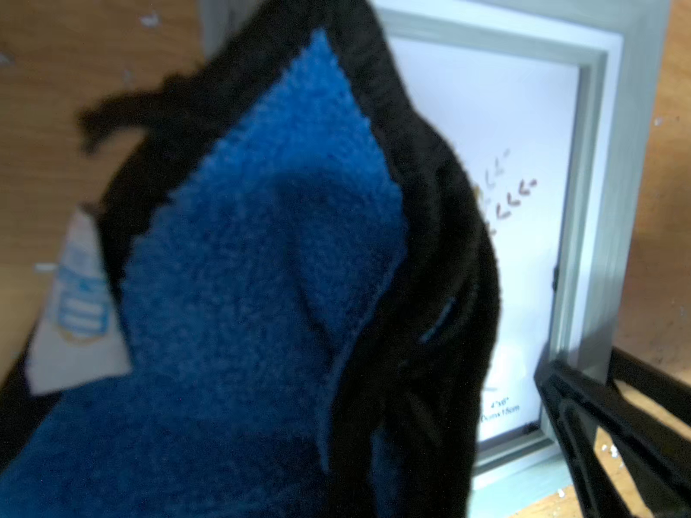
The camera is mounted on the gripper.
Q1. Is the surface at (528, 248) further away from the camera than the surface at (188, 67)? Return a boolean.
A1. true

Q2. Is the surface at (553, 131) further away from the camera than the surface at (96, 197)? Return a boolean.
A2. true

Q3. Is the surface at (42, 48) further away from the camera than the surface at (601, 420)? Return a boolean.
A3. false

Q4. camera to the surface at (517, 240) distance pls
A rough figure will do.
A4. 4 inches

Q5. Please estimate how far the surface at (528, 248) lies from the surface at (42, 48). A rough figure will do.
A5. 6 inches

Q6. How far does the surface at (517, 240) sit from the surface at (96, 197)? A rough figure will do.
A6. 5 inches

